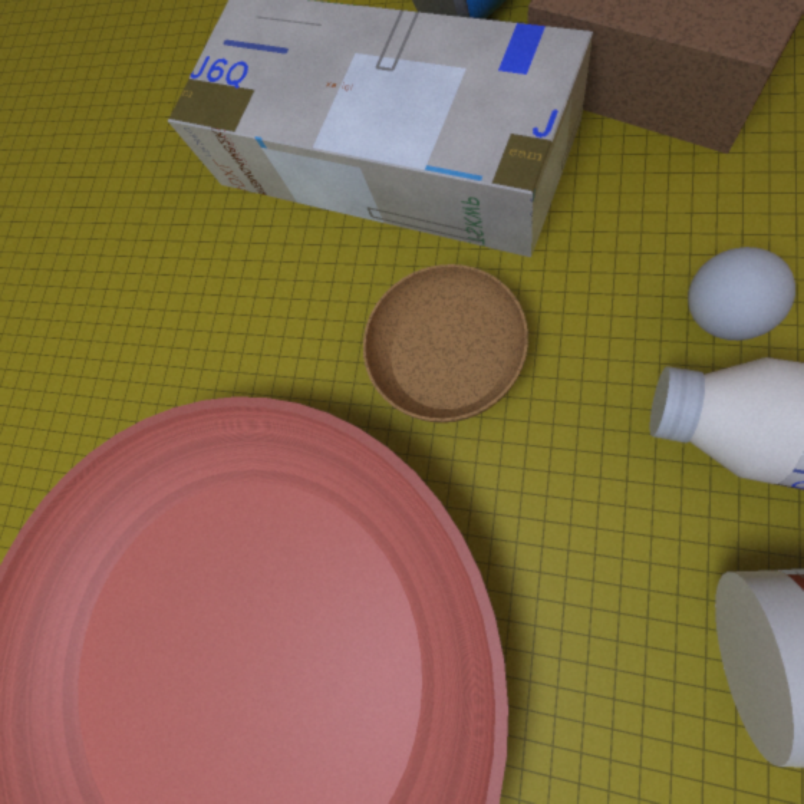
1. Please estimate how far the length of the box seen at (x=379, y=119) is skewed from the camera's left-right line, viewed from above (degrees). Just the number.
21
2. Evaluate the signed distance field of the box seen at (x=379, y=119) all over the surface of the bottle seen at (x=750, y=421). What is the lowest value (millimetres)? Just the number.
88
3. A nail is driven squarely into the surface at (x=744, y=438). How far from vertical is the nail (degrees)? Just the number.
47
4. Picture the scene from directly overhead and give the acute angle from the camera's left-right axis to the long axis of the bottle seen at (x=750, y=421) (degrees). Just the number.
14
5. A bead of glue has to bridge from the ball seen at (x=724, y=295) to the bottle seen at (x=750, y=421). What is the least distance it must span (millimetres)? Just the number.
12
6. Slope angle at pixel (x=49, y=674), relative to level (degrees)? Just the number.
32
